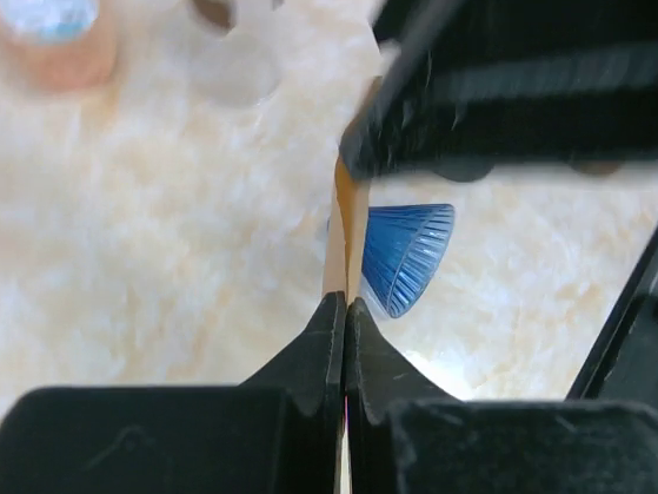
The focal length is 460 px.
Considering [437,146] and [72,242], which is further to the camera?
[72,242]

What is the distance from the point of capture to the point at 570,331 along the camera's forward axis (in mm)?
393

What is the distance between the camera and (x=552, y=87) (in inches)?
3.91

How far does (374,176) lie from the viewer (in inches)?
5.06

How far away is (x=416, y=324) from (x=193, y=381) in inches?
6.86

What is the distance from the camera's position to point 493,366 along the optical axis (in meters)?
0.369

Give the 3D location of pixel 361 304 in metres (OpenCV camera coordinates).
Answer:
(0.010, 0.017, 0.134)

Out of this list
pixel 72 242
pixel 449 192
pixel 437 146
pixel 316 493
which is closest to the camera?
pixel 316 493

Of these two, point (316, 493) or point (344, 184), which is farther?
point (344, 184)

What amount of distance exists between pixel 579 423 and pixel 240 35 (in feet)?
1.558

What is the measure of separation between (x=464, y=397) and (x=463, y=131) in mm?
291

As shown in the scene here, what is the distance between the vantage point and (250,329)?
344 millimetres

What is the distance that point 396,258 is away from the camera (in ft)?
1.102

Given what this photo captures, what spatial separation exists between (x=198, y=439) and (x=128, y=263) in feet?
1.122

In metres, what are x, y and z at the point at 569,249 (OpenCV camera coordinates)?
(0.226, 0.002, 0.425)

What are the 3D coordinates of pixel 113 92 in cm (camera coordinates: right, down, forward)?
(-18.4, -13.1, 39.5)

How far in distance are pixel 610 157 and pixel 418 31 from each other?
0.051 m

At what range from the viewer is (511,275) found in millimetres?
403

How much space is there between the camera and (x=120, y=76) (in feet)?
1.319

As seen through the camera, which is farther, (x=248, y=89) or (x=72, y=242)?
(x=248, y=89)

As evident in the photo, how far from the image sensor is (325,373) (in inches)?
3.36

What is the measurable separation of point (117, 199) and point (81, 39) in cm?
12.3

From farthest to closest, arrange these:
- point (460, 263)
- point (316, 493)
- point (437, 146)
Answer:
point (460, 263)
point (437, 146)
point (316, 493)
